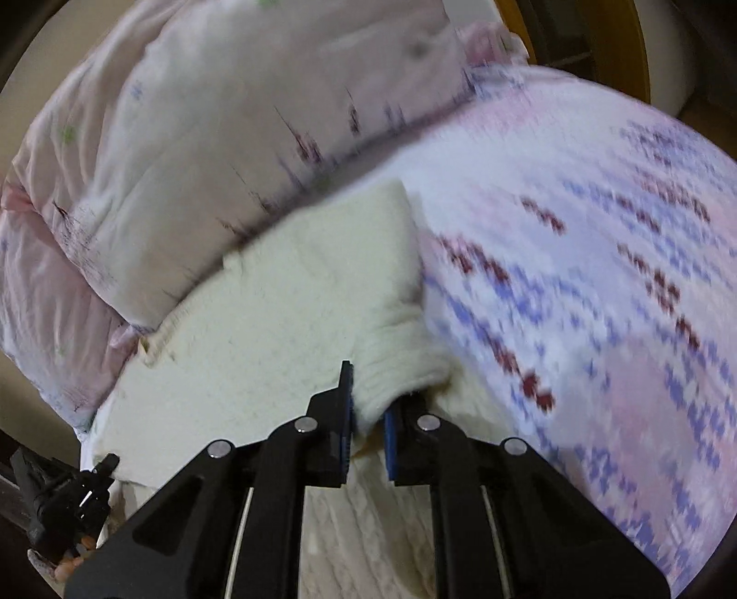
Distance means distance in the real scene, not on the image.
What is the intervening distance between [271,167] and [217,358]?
16.7cm

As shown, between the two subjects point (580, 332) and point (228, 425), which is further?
point (228, 425)

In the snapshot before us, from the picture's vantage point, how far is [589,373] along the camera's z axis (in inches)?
3.34

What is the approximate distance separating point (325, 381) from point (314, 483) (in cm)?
7.6

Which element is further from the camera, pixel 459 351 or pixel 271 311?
pixel 271 311

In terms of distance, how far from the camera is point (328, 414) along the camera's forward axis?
0.282 feet

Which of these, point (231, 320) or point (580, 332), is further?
point (231, 320)

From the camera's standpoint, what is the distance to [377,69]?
0.615 feet

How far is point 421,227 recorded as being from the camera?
17.3cm

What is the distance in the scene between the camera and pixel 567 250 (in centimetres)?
11.6

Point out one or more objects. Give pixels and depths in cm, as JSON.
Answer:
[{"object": "patterned bedsheet", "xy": [599, 230], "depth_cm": 11.0}]

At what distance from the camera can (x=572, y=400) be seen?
84 mm

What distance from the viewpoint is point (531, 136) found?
0.174 m

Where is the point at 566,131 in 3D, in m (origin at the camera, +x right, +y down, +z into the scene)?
(0.168, -0.145, 0.160)

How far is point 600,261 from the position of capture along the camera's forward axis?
10.3cm

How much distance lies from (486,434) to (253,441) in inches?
4.83

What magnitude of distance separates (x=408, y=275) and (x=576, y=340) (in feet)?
0.305

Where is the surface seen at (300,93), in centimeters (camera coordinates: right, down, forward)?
(-5.4, -17.0, 17.7)
